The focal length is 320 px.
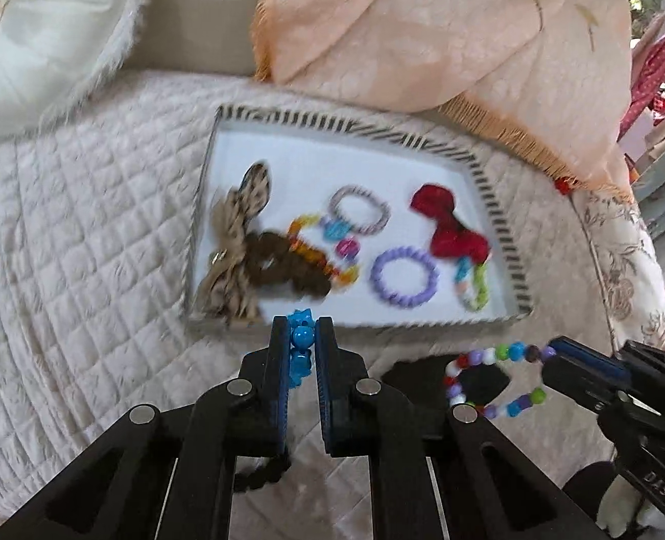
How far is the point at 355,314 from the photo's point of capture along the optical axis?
26.0 cm

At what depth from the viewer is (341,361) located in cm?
9.3

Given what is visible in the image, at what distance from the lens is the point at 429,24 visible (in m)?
0.308

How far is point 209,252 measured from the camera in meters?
0.244

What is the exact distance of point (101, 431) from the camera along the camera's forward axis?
15.7cm

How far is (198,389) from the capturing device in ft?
0.651

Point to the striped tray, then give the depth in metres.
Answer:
[493, 204], 0.347 metres

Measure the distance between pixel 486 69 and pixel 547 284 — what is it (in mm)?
307

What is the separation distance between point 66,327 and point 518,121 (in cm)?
64.4

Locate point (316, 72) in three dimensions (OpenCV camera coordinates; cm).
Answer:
(-1.6, -27.0, 37.1)

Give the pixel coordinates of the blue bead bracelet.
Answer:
(302, 337)

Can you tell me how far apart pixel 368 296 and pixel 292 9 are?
13.13 inches

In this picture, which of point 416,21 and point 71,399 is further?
point 416,21

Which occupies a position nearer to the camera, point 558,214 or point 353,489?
point 353,489

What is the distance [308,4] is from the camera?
0.272m

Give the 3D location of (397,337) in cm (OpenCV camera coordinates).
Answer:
(5.6, 5.8, 26.5)

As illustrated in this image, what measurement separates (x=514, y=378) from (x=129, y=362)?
0.357 m

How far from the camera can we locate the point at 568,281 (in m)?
0.390

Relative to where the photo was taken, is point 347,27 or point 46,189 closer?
point 46,189
